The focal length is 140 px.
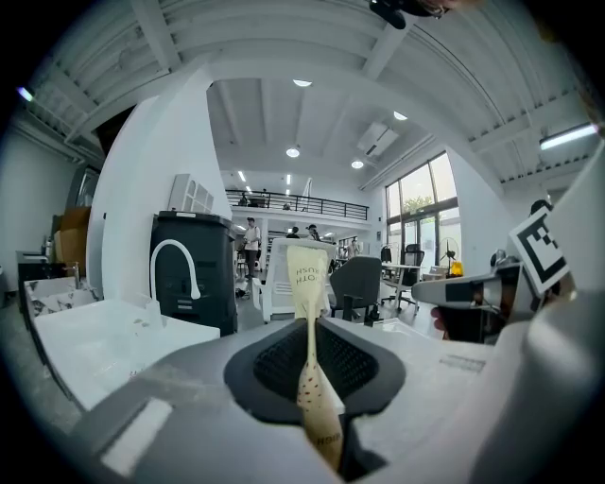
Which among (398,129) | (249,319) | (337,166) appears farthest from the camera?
(337,166)

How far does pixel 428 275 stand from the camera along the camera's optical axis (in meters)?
2.935

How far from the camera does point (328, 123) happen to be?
3875 millimetres

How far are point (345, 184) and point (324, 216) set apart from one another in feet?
6.177

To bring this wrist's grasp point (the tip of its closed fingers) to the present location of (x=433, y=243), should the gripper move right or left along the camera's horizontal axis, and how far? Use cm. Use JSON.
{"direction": "right", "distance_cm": 385.3}

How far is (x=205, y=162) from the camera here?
226.8cm

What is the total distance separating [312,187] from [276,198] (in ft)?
5.332

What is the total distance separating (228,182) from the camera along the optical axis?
213.09 inches

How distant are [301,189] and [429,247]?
5436 mm

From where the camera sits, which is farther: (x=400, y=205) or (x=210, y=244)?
(x=400, y=205)

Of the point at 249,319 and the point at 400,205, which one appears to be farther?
the point at 400,205

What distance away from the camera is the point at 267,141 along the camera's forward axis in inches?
188.78

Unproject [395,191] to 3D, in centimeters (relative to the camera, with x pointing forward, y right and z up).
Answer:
(500.9, 363.2, 216.3)

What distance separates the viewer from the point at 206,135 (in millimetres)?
2081

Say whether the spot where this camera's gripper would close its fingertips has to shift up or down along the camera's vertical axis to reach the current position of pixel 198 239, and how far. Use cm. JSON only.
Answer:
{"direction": "up", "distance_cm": 8.7}

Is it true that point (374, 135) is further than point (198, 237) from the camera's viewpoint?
Yes

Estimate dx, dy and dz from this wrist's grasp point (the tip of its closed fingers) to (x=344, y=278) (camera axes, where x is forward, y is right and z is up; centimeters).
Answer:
(84.8, 26.3, -18.0)

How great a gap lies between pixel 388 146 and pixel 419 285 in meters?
6.260

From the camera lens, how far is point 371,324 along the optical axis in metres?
0.534

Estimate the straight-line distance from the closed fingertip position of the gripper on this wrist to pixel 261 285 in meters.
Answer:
0.828

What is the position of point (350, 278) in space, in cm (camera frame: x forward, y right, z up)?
(95.8, 31.2, -23.5)

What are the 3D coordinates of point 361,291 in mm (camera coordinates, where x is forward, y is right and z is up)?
(981, 411, -344)

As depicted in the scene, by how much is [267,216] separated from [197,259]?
4964 mm

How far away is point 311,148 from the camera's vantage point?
5.147m

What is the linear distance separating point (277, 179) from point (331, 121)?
3.122 meters

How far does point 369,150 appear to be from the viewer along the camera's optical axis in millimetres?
4059

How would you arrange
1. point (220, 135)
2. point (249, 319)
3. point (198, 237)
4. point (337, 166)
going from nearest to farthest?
1. point (198, 237)
2. point (249, 319)
3. point (220, 135)
4. point (337, 166)
